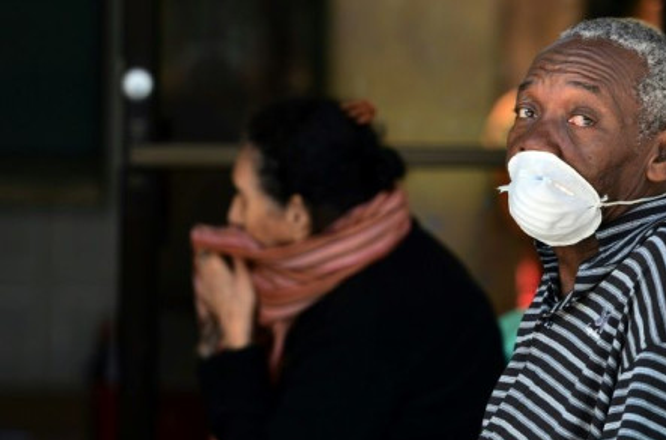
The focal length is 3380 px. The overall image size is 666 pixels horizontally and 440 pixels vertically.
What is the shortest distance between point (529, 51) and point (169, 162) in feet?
4.53

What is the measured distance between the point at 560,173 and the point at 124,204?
324 centimetres

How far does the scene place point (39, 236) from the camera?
10.5m

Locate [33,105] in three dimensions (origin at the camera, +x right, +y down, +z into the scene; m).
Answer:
(-0.98, -0.37, 11.08)

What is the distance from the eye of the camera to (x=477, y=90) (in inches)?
299

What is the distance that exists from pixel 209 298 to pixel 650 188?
1.91 meters

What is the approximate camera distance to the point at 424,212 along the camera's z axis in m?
7.09

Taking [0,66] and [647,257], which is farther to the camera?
[0,66]

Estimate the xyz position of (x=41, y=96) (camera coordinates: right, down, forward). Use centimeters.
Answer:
(-95, -40, 1109)

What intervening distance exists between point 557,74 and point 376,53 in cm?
400

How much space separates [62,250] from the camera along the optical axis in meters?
10.5

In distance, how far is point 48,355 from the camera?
34.7 ft

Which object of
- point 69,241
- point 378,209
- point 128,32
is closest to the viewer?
point 378,209

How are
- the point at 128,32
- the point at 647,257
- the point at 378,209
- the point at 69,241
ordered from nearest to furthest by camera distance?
the point at 647,257 < the point at 378,209 < the point at 128,32 < the point at 69,241

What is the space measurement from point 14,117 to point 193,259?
4.32m

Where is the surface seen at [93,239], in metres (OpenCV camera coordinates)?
(-0.74, 0.06, 10.46)

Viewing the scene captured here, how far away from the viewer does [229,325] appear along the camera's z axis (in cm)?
538

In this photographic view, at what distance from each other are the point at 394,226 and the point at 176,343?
1662 millimetres

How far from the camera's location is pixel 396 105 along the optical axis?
7.52 meters

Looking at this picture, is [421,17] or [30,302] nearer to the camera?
[421,17]

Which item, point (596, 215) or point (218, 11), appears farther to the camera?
point (218, 11)

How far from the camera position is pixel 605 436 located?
11.3 feet

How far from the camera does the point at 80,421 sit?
1036 centimetres
